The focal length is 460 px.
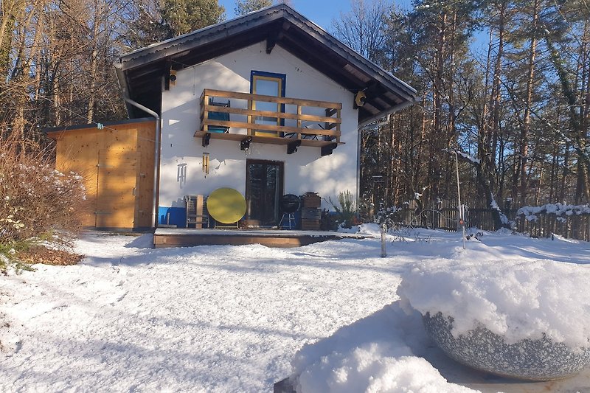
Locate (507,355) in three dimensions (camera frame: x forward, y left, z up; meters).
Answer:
(1.75, -0.81, -0.61)

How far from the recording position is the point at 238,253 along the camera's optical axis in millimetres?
9070

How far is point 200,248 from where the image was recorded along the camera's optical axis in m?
9.39

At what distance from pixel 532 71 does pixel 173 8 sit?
1750 cm

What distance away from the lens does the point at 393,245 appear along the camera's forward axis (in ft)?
34.0

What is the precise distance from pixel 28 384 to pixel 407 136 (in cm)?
2606

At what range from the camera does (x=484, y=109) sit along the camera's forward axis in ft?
78.1

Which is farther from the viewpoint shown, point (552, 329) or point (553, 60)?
point (553, 60)

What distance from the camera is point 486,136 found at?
24297 mm

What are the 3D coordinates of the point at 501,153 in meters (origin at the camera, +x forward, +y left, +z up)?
(27.23, -12.22, 2.54)

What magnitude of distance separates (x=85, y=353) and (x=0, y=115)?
1174 centimetres

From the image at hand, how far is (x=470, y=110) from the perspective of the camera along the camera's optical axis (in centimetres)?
2509

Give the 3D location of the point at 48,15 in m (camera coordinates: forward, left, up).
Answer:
(15.08, 8.10, 5.95)

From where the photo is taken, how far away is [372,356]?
1.81 meters

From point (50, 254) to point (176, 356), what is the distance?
452 cm

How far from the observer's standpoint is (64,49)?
1495 cm

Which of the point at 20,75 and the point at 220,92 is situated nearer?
the point at 220,92

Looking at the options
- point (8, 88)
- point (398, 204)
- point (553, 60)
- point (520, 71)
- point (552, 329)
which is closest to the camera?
point (552, 329)

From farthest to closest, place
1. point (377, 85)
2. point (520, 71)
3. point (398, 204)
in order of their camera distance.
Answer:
point (398, 204), point (520, 71), point (377, 85)

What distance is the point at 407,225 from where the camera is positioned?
1423 cm

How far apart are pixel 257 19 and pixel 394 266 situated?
758 centimetres

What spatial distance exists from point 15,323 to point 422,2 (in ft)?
80.5

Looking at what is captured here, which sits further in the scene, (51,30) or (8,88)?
(51,30)
